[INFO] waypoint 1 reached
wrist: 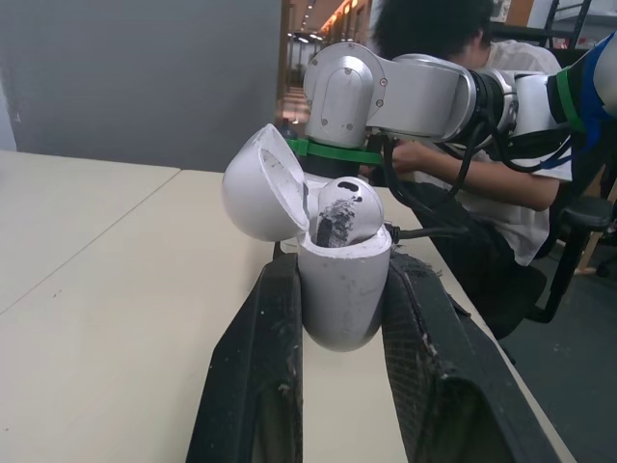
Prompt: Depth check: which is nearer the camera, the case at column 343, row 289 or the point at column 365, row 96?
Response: case at column 343, row 289

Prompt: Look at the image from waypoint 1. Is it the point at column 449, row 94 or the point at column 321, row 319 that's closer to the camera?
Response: point at column 321, row 319

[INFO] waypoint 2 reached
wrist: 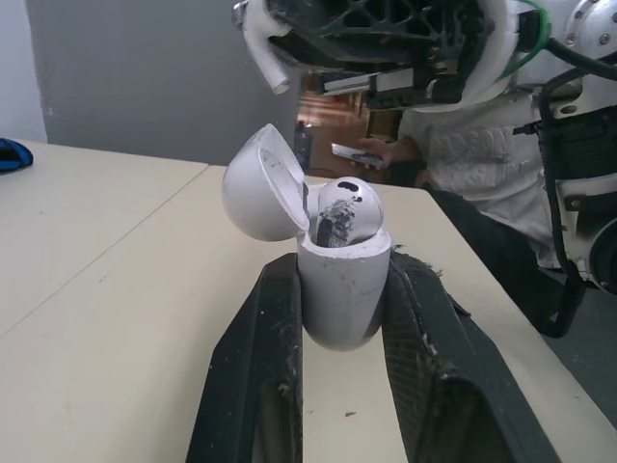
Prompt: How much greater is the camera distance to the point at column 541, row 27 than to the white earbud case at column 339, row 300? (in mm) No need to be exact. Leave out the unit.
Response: 90

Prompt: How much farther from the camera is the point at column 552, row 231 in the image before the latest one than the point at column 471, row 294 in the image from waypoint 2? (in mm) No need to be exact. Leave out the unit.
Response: 566

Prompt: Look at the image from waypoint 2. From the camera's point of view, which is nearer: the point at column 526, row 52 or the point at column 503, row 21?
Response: point at column 503, row 21

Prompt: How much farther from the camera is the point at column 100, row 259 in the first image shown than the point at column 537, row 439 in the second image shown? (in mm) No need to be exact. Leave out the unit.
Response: 320

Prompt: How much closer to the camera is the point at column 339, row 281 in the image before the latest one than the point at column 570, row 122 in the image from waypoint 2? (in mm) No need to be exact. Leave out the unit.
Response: 153

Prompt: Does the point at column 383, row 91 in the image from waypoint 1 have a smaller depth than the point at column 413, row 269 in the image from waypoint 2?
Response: no

